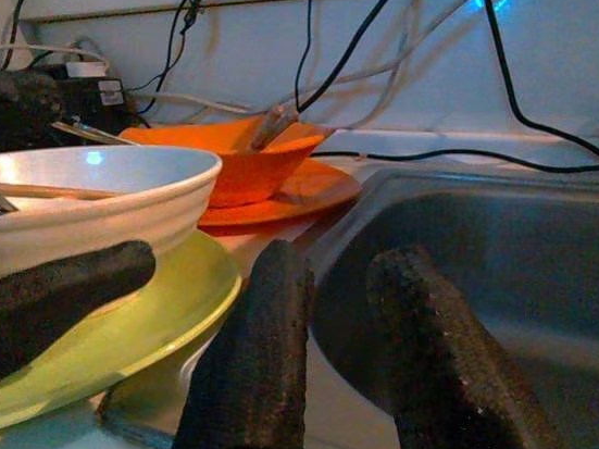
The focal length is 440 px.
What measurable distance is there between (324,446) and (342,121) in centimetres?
46.3

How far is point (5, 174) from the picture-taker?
245mm

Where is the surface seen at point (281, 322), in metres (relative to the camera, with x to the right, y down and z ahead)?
(-0.003, 0.016, 0.069)

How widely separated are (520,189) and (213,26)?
1.429 feet

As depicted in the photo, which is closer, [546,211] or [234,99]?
[546,211]

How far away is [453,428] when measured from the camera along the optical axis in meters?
0.060

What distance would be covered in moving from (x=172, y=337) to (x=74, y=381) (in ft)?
0.118

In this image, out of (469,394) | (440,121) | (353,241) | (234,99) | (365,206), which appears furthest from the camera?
(234,99)

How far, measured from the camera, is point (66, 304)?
11.8 cm

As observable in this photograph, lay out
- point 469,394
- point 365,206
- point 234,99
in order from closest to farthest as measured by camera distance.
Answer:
point 469,394 < point 365,206 < point 234,99

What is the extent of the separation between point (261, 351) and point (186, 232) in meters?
0.142

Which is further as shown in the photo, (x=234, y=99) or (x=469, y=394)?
(x=234, y=99)

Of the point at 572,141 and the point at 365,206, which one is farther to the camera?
the point at 572,141

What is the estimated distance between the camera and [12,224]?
0.443ft

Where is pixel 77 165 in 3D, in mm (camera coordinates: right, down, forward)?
(-131, -35, 262)

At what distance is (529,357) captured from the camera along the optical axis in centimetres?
40.9

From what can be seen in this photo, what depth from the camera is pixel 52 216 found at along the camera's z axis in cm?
14.0

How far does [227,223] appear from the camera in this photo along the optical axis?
324 mm

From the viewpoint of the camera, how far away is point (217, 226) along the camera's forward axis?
0.330m

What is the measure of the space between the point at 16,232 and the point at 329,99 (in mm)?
460

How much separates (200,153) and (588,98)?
404 millimetres

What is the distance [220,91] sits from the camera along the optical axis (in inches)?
24.22

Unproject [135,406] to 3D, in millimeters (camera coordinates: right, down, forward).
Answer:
(-57, 64, 154)
